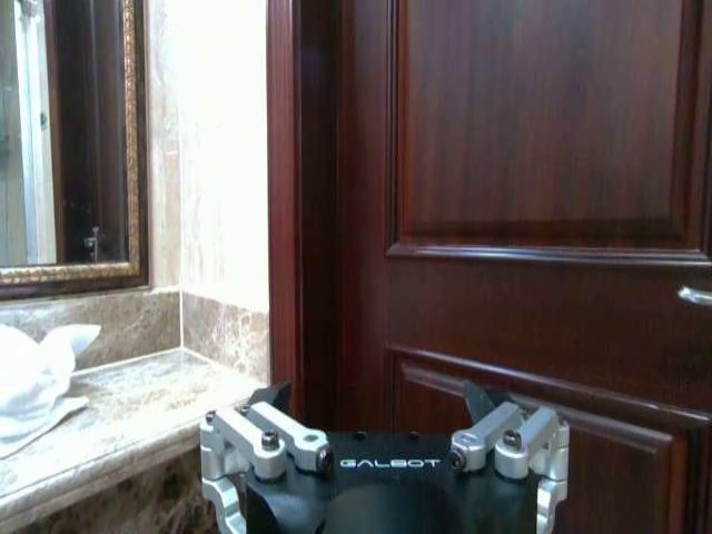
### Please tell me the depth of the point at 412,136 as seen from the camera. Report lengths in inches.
24.7 inches

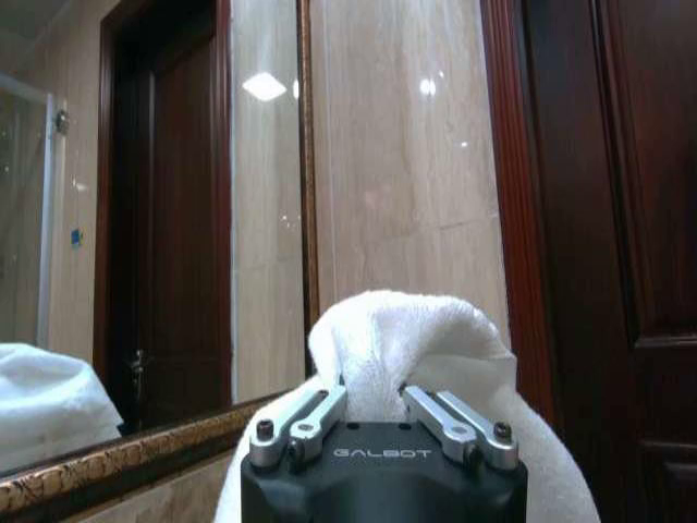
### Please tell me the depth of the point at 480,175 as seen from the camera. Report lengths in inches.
30.1 inches

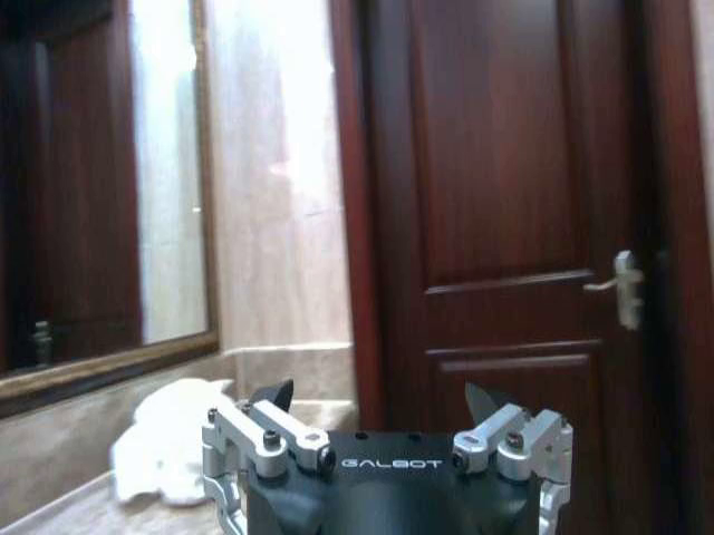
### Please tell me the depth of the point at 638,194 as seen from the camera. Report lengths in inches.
34.1 inches

